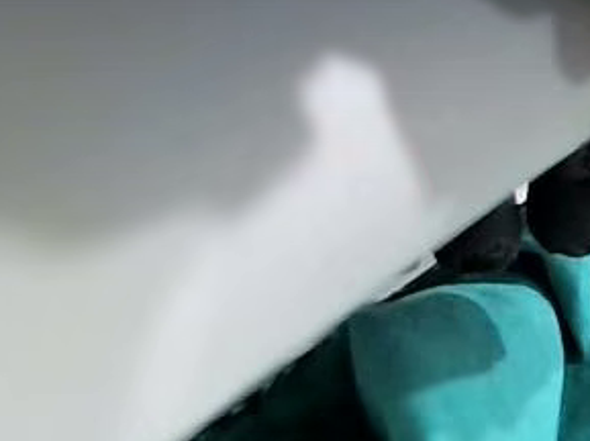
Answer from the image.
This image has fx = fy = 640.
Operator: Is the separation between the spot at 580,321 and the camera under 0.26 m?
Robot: Yes.
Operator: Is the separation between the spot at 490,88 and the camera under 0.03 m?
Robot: No.
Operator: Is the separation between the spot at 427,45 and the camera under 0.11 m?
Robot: Yes.
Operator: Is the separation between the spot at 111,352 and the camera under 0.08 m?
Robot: Yes.
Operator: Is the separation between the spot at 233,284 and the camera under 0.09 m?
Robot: Yes.
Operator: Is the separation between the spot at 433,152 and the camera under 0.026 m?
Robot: No.
